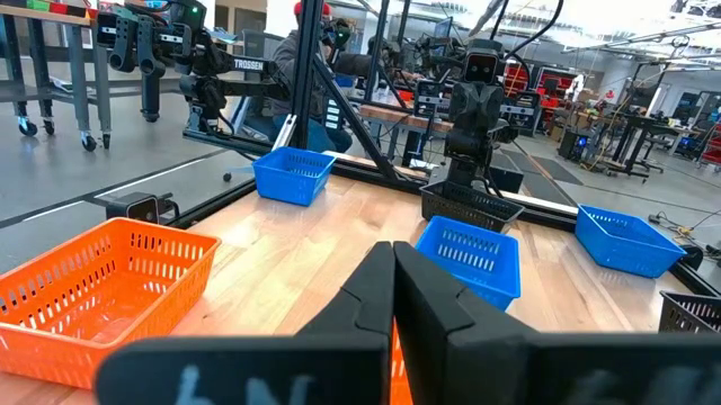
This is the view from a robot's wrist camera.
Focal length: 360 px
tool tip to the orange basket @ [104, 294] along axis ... 18.0 centimetres
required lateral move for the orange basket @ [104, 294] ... Left
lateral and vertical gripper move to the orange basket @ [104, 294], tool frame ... 24.3 centimetres to the left, then 13.9 centimetres down
